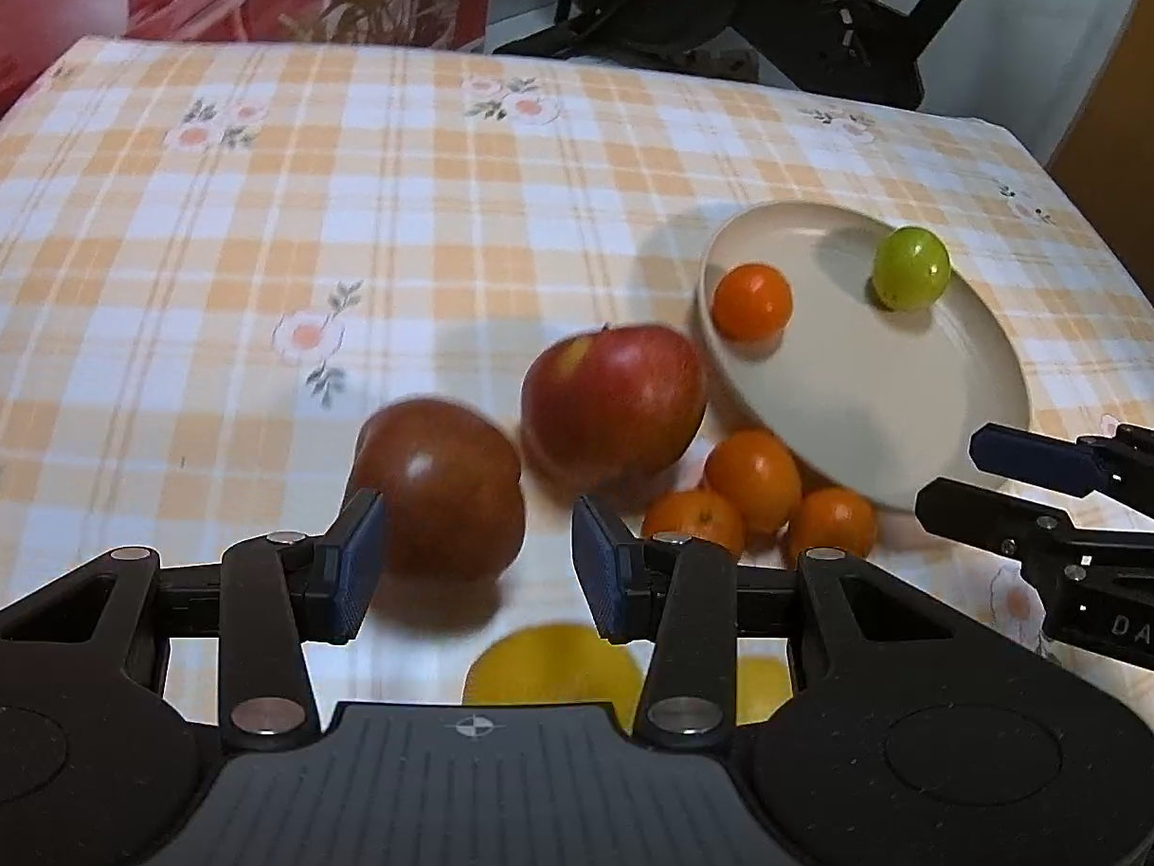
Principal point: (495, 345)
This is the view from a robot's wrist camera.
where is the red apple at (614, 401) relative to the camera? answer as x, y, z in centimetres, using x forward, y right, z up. (23.4, 4.7, -2.1)
